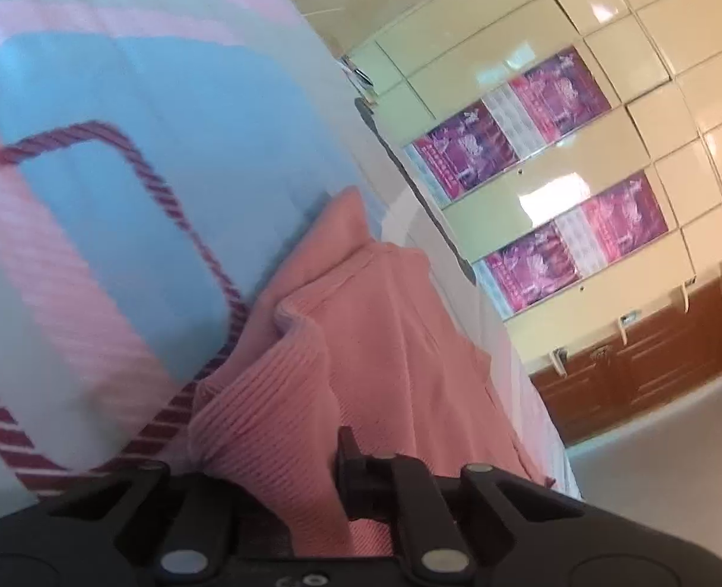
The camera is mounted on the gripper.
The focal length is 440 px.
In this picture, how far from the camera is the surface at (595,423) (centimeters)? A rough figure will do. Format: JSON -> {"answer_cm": 332}
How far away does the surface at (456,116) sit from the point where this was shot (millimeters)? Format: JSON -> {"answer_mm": 2325}
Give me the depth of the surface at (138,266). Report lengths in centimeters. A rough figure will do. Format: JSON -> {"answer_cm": 14}
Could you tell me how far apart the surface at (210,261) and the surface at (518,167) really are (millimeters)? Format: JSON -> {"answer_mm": 2492}
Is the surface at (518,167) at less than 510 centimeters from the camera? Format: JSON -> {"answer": true}
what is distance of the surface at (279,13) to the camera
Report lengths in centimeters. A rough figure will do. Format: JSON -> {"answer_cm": 41}
